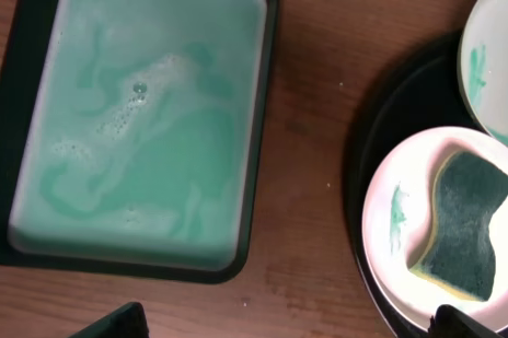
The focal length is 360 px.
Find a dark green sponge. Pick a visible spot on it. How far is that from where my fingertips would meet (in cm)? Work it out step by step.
Where the fingertips would meet: pixel (286, 323), depth ~ 9.5 cm
Dark green sponge: pixel (473, 186), depth ~ 30.0 cm
Ahead = object depth - fingertip depth = 30.0 - 9.5 = 20.5 cm
Right of the fingertips ~ 15.7 cm
Down from the fingertips ~ -4.3 cm
Distance = sqrt(ahead**2 + right**2 + down**2) = sqrt(20.5**2 + 15.7**2 + (-4.3)**2) = 26.2 cm
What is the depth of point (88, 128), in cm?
28.4
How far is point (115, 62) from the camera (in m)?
0.294
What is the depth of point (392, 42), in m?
0.347
